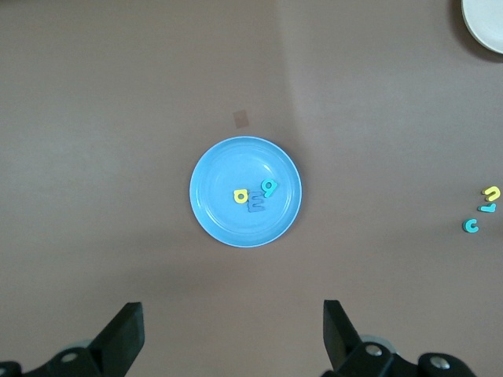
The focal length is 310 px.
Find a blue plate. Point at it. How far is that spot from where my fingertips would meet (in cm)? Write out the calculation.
Where the fingertips would meet: at (234, 307), depth ≈ 16.4 cm
Blue plate: at (238, 162), depth ≈ 55.4 cm
Ahead = object depth - fingertip depth = 55.4 - 16.4 = 39.0 cm
Right of the fingertips ≈ -1.8 cm
Down from the fingertips ≈ -11.5 cm
Straight-line distance = √(ahead² + right² + down²) = √(39.0² + (-1.8)² + (-11.5)²) = 40.7 cm
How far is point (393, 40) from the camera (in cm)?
53.2
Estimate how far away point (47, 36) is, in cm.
54.4
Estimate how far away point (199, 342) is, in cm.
58.6
